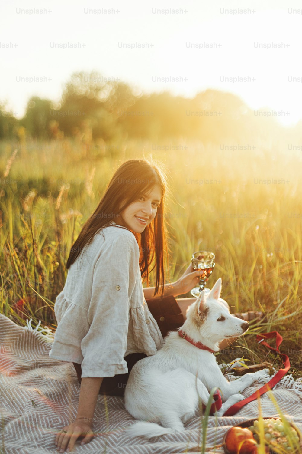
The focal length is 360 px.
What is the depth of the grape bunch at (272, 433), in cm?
173.4
